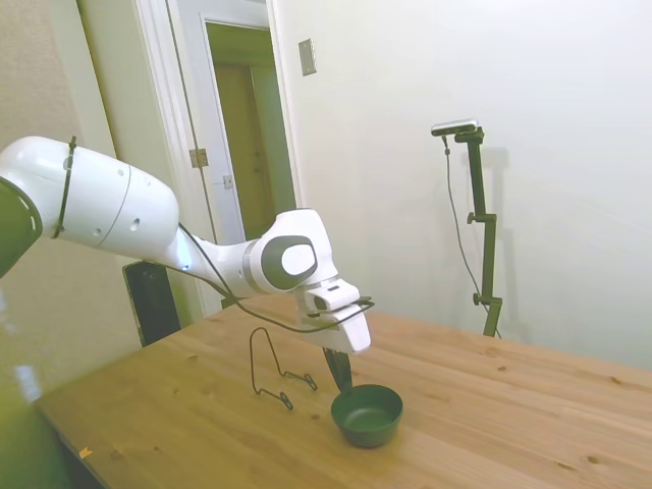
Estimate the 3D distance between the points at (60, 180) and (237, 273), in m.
0.291
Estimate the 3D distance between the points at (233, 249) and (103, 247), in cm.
23.4
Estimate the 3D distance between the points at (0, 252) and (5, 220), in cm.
2.8
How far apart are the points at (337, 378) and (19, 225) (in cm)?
54.9
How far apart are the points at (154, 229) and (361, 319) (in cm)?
34.5
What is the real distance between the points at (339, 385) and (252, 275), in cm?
28.0
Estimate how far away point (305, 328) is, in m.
0.784
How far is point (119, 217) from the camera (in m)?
0.450
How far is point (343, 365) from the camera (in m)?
0.719
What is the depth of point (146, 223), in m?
0.470
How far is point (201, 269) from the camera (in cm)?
64.9
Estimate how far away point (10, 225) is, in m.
0.354
